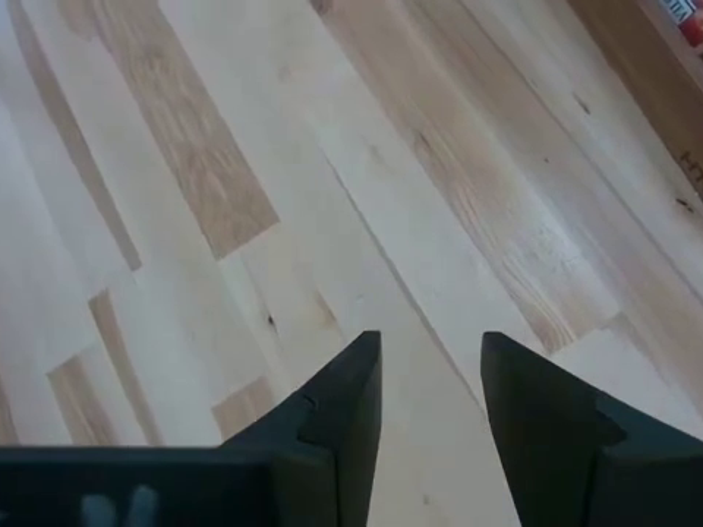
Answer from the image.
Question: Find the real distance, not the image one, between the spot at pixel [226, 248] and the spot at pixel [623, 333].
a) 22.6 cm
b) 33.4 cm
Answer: a) 22.6 cm

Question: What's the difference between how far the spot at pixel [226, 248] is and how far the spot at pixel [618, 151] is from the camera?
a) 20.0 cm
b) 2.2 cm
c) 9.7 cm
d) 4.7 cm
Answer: d) 4.7 cm

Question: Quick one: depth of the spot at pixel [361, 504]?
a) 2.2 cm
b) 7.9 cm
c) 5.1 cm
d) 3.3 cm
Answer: b) 7.9 cm

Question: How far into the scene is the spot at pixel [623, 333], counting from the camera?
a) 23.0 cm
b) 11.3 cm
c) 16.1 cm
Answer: a) 23.0 cm

